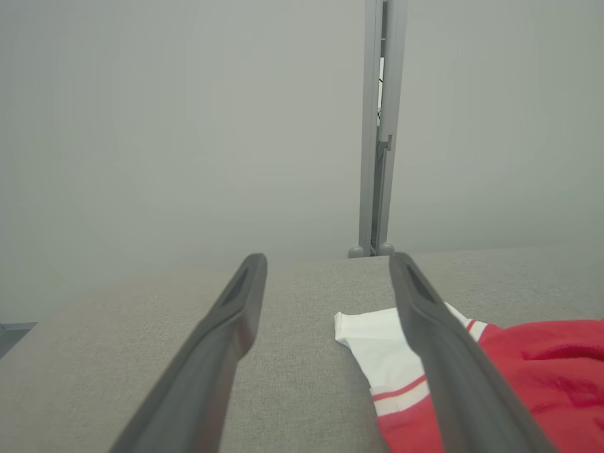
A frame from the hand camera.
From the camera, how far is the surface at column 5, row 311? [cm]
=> About 83.2 centimeters
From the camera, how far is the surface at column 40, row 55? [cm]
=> About 59.1 centimeters
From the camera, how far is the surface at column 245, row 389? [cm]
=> About 25.6 centimeters
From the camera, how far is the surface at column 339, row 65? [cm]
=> About 59.6 centimeters
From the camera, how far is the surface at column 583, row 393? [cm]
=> About 18.6 centimeters
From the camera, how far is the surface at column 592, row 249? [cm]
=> About 43.6 centimeters
